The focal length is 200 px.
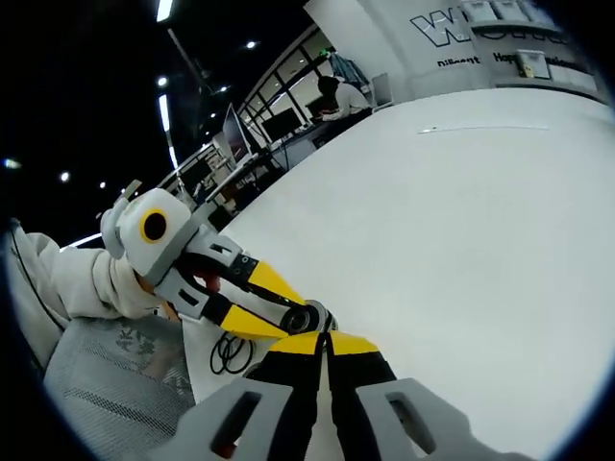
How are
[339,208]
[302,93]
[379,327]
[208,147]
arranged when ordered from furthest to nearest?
[208,147] → [302,93] → [339,208] → [379,327]

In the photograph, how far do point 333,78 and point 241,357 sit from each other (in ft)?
8.06

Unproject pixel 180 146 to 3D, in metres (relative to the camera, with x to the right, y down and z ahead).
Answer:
(-3.234, -2.134, 3.689)

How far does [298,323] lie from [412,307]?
8.0 centimetres

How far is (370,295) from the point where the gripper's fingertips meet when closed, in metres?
0.04

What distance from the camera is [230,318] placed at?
12.7 cm

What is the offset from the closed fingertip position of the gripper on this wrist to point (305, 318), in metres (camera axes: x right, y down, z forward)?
(-0.012, -0.003, 0.011)

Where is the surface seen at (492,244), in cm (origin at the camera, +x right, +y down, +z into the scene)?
(13.0, 0.6, 10.9)

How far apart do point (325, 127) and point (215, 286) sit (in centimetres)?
207.9

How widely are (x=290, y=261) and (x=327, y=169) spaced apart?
297mm

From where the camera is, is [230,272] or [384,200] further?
[384,200]

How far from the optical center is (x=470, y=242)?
12.4 cm

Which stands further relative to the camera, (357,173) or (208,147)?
(208,147)

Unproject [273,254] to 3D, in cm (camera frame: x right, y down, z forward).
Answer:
(-6.0, 2.6, 27.9)

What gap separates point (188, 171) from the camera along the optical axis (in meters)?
2.92

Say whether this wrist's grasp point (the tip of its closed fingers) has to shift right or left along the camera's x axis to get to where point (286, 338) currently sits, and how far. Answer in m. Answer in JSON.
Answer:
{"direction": "left", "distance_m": 0.019}

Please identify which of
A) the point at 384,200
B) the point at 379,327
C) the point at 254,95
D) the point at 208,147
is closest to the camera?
the point at 379,327

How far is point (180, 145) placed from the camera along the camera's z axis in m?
3.65

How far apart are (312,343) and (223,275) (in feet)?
0.36

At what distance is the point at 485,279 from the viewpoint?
97mm

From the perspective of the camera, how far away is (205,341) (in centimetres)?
20.6

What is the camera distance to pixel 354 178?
13.23 inches

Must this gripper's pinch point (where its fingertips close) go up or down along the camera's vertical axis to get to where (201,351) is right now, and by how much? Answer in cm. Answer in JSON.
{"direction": "down", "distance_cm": 8.1}

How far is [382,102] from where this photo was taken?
5.887 ft

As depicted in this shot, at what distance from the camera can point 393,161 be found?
30.8 centimetres

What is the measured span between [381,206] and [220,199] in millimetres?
3982

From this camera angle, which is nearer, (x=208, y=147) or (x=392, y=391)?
(x=392, y=391)
